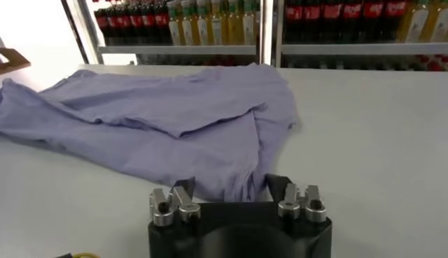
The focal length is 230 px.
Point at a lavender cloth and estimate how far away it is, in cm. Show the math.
Location: (201, 125)
Opposite edges: (30, 140), (287, 131)
Size in pixels = sqrt((287 - 30)**2 + (140 - 131)**2) = 257 px
Actual size ~ 37.9 cm
Distance from the camera = focal length * actual size / size in pixels = 230 * 37.9 / 257 = 33.9 cm
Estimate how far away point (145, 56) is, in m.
1.42
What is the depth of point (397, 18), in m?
0.84
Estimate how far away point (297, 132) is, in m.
0.31
